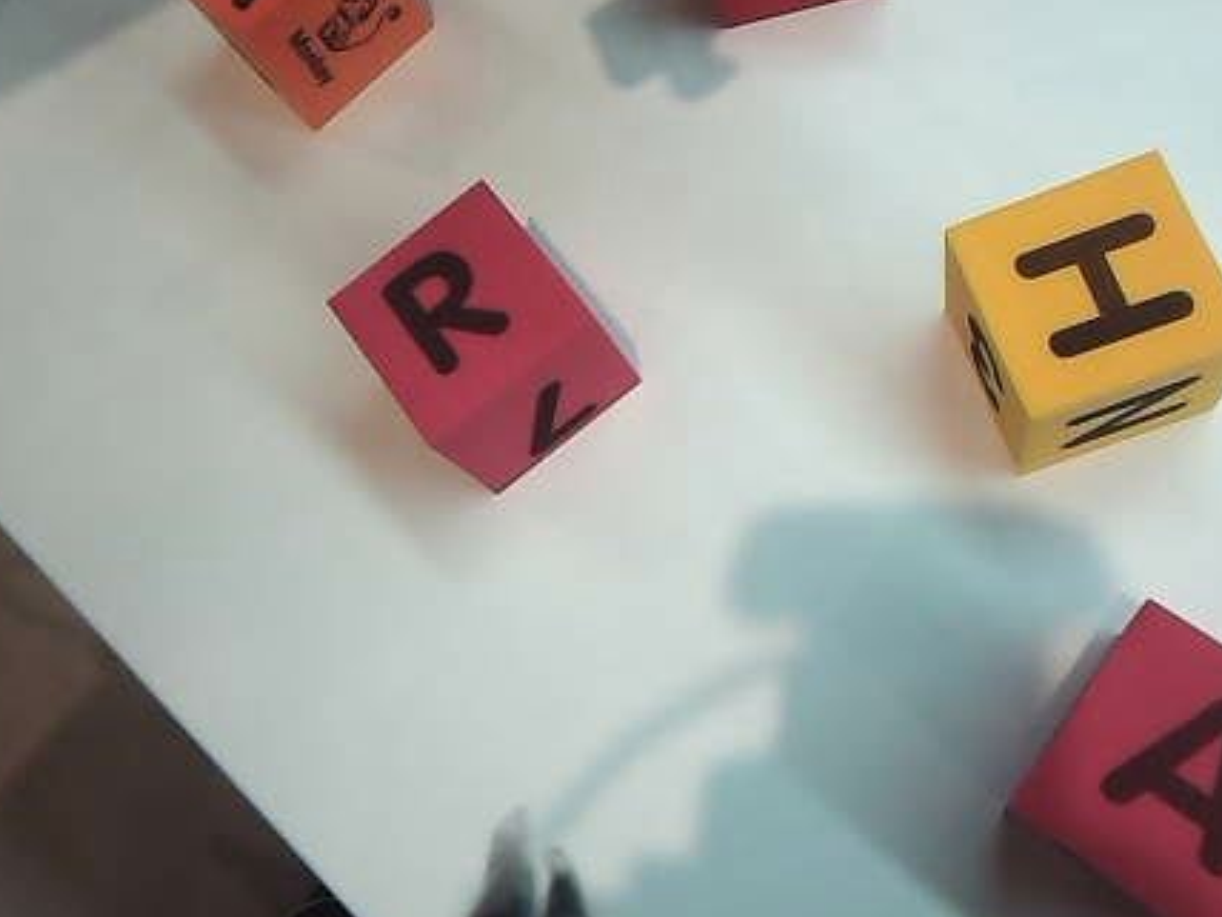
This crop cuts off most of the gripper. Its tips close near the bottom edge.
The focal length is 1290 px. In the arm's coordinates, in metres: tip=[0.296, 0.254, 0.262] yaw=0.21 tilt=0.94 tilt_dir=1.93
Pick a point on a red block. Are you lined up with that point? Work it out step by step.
Red block: pixel (1197, 784)
Where the gripper would land if it went straight down: (822, 906)
Error right in the image ~ 0.078 m
Error up in the image ~ 0.024 m
Image right, in the arm's axes = (cos(yaw), sin(yaw)) = (cos(0.21), sin(0.21)) = (0.978, 0.208)
Image up, in the arm's axes = (-sin(yaw), cos(yaw)) = (-0.208, 0.978)
Move = error right * image right + error up * image up = 0.078 * (0.978, 0.208) + 0.024 * (-0.208, 0.978) = (0.071, 0.040) m
Target = tip + move = (0.296, 0.254) + (0.071, 0.040) = (0.367, 0.294) m
Distance to move = sqrt(0.071**2 + 0.040**2) = 0.081 m
Lined up (within 0.02 m)? 0.081 >= 0.02, so no
